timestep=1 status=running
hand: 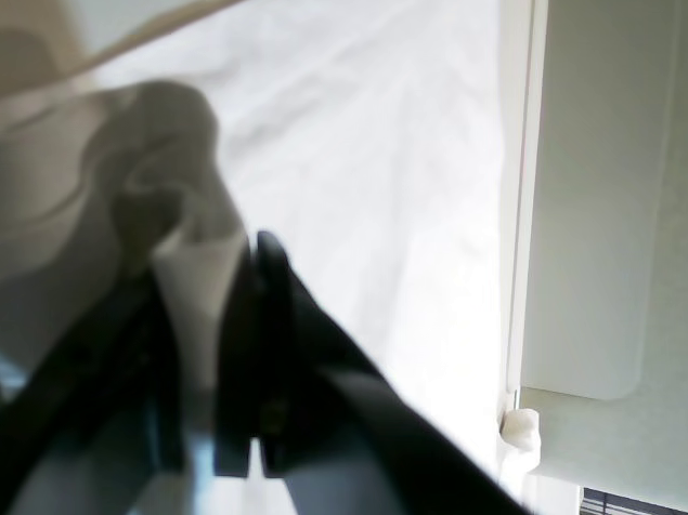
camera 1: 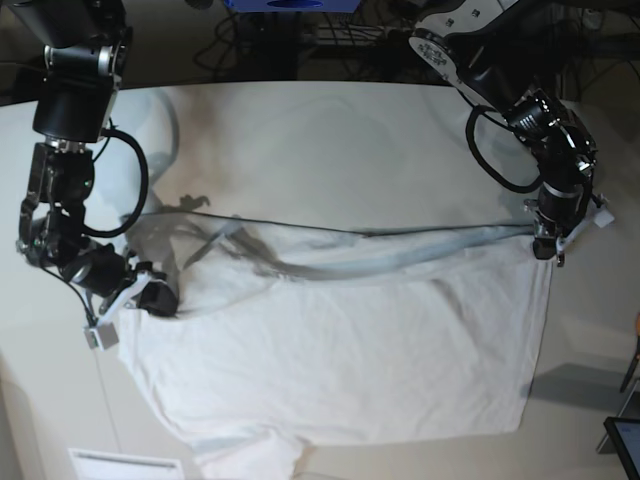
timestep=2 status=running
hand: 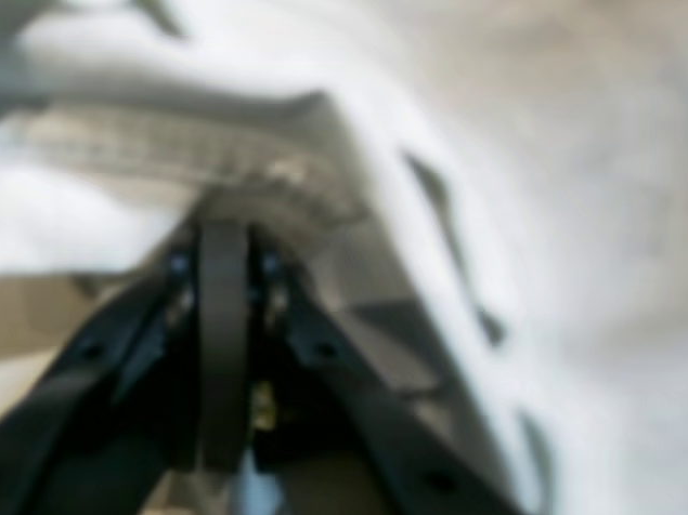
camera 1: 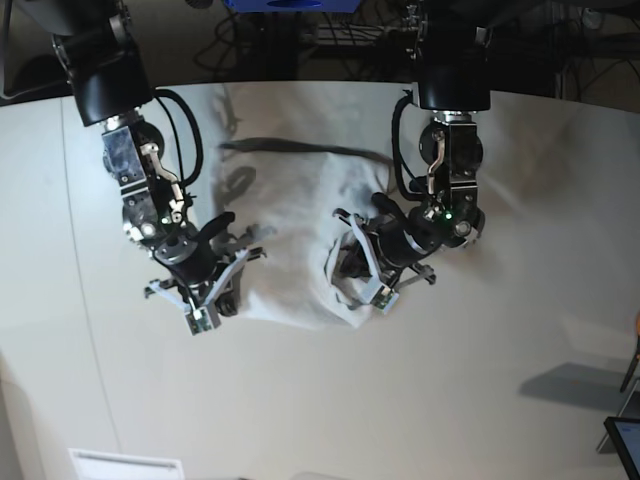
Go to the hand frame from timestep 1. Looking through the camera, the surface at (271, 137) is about 20.5 centimeters away.
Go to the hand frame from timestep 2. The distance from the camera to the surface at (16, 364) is 11.5 centimeters.
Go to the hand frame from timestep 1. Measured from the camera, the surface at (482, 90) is 42.0 centimeters away.
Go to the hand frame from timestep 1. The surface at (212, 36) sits 17.6 centimeters from the camera.
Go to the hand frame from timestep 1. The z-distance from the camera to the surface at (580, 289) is 61.4 centimeters.
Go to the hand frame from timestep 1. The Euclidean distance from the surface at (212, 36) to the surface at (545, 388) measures 55.4 centimeters.
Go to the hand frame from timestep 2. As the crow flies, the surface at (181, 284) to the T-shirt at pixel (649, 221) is 12.2 centimeters.
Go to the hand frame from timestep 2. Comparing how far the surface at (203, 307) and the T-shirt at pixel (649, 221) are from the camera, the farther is the T-shirt at pixel (649, 221).
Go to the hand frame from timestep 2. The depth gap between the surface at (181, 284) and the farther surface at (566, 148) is 6.7 centimeters.
